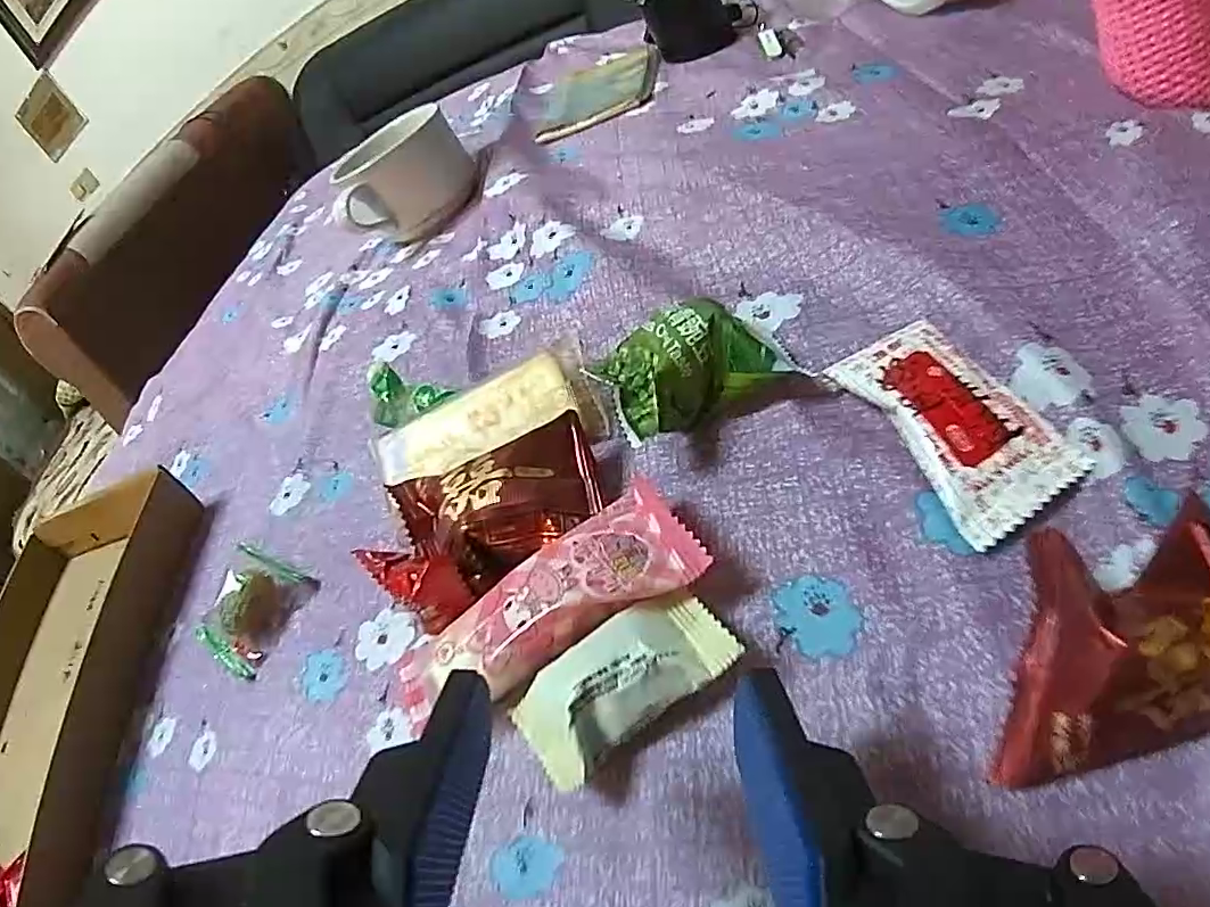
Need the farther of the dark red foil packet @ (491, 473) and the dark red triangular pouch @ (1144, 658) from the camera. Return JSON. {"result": "dark red foil packet"}
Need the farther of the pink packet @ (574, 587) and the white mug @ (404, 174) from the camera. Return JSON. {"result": "white mug"}
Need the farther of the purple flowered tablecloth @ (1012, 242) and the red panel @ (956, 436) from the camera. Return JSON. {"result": "purple flowered tablecloth"}
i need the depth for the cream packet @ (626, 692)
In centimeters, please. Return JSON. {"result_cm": 15}
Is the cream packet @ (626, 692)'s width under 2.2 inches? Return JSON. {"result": true}
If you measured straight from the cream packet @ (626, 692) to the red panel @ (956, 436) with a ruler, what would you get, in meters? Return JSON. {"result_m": 0.10}
